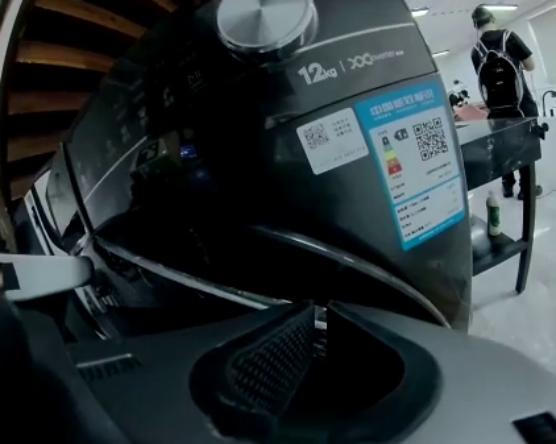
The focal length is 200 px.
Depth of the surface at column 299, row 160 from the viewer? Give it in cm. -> 12 centimetres
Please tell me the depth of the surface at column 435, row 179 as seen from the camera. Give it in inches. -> 4 inches
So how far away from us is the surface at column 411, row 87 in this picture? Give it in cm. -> 9 centimetres
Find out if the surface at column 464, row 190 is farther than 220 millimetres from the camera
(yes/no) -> no
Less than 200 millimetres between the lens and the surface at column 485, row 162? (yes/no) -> no
